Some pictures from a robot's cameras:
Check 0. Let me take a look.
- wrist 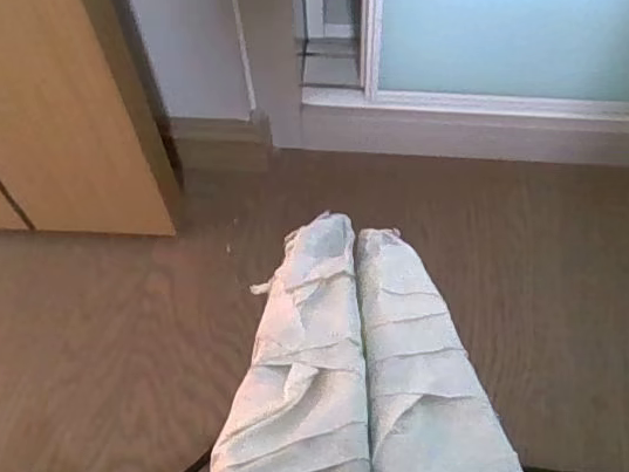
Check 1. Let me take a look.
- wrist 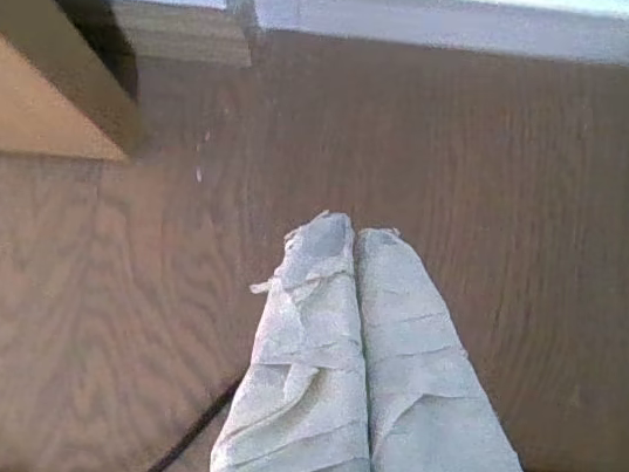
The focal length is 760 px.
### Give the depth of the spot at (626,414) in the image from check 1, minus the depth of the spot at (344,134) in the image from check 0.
-0.230 metres.

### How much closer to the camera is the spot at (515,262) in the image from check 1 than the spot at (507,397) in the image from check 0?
0.095 metres.

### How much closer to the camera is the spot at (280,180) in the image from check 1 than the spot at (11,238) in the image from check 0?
0.178 metres.

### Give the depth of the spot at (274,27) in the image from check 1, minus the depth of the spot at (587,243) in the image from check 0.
-0.147 metres.

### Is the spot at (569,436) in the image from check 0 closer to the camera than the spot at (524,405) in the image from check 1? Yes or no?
No.

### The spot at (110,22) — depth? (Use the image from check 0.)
0.533 metres.

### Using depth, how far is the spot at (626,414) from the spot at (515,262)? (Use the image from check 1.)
0.140 metres.

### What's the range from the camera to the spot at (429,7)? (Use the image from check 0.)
0.668 metres.

